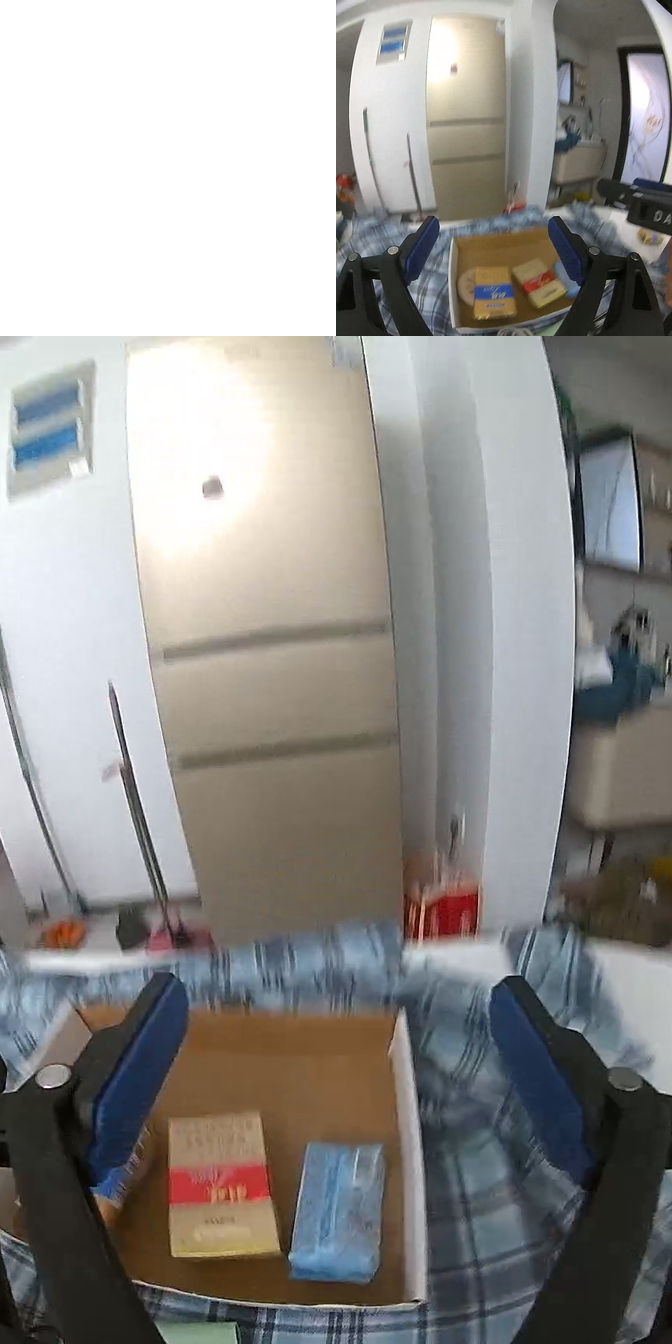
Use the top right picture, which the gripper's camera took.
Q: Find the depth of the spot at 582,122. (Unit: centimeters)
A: ~190.5 centimeters
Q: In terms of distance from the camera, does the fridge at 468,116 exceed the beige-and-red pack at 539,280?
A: Yep
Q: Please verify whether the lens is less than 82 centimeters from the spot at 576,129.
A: Nope
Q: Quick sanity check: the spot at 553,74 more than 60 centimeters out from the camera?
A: Yep
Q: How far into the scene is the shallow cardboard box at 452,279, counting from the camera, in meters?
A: ~0.190 meters
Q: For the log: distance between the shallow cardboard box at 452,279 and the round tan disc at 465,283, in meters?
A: ~0.023 meters
